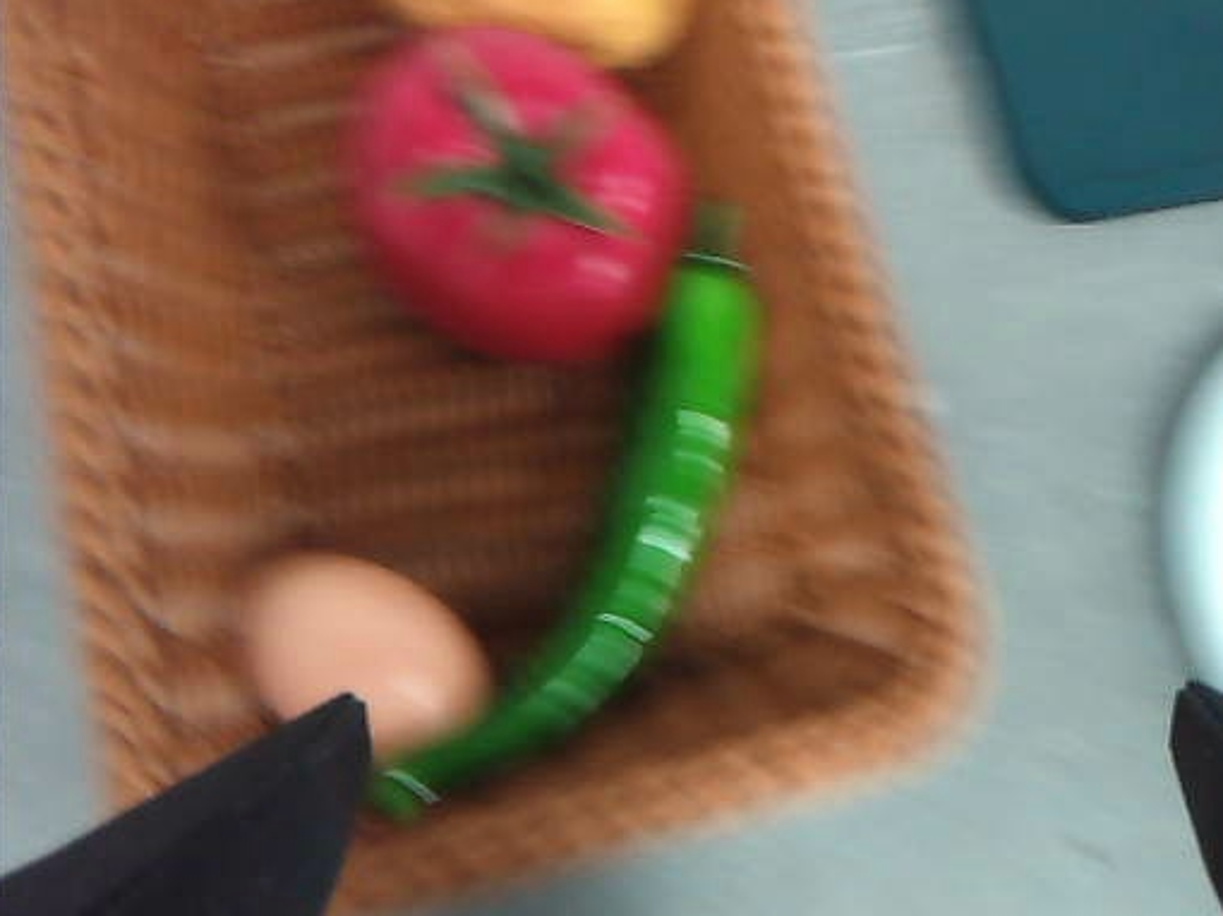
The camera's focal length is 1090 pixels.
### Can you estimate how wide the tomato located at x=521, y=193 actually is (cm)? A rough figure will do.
8cm.

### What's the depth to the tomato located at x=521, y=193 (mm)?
260mm.

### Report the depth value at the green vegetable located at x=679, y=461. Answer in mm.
288mm.

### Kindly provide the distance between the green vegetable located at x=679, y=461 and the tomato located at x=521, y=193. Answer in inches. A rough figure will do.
3in.

